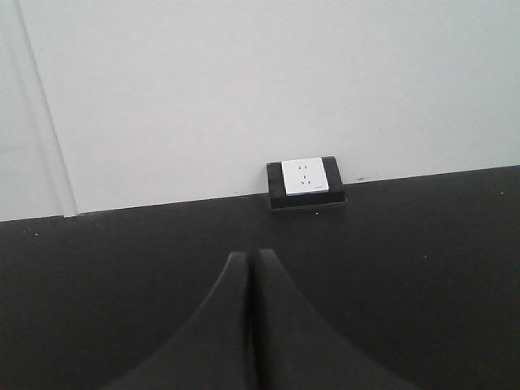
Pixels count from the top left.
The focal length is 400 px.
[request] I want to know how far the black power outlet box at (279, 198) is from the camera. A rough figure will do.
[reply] 78 centimetres
